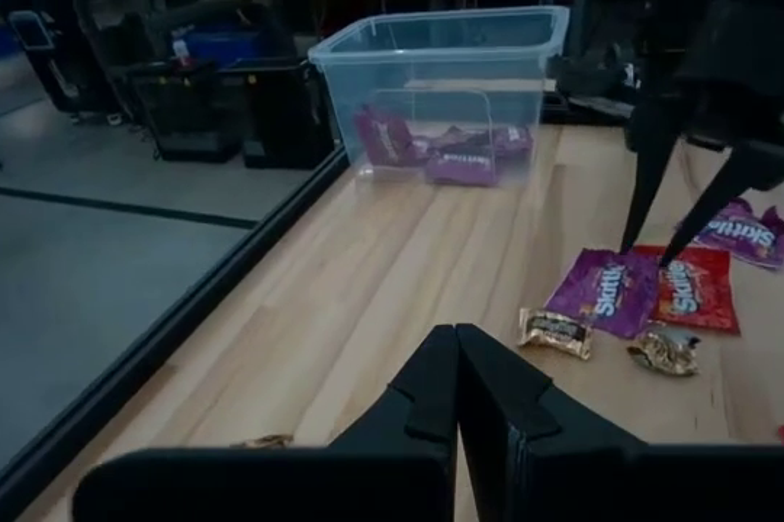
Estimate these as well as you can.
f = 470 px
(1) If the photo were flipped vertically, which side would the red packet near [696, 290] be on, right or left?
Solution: right
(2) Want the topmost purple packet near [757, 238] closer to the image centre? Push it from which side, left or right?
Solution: right
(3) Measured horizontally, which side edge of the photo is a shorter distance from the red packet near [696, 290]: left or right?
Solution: right
